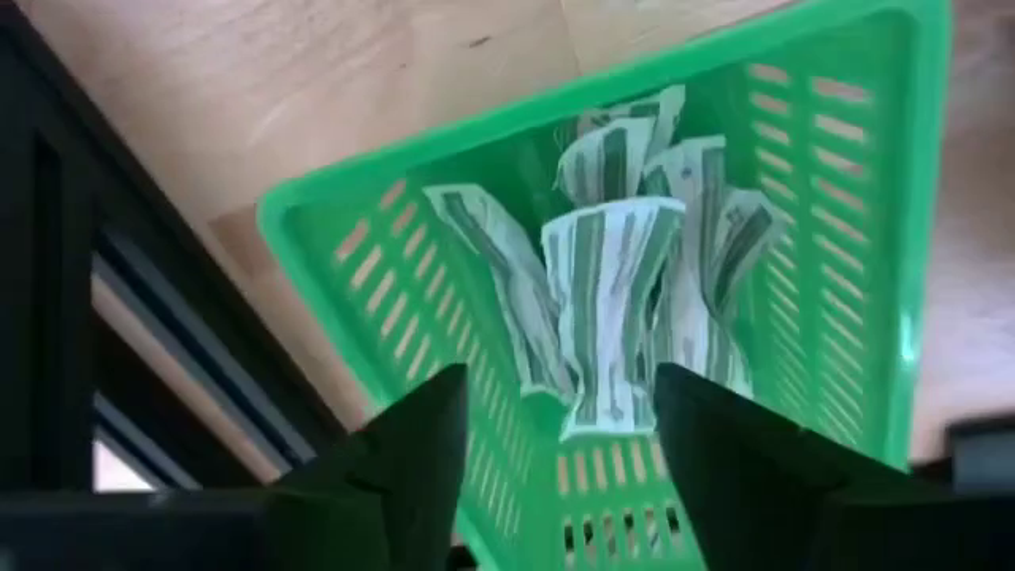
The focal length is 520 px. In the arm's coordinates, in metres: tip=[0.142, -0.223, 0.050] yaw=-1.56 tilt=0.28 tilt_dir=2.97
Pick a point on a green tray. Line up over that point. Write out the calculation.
Green tray: pixel (397, 272)
Where the gripper would land: (556, 296)
Error right in the picture ≈ -0.040 m
Error up in the picture ≈ 0.010 m
Picture right, in the arm's axes = (cos(yaw), sin(yaw)) = (cos(-1.56), sin(-1.56)) = (0.011, -1.000)
Picture up, in the arm's axes = (-sin(yaw), cos(yaw)) = (1.000, 0.011)
Move = error right × picture right + error up × picture up = -0.040 × (0.011, -1.000) + 0.010 × (1.000, 0.011) = (0.010, 0.040) m
Goal = tip + move = (0.142, -0.223) + (0.010, 0.040) = (0.152, -0.183) m
Distance to move = √(0.010² + 0.040²) = 0.041 m
Lined up to begin with (within 0.02 m)? 0.041 ≥ 0.02, so no
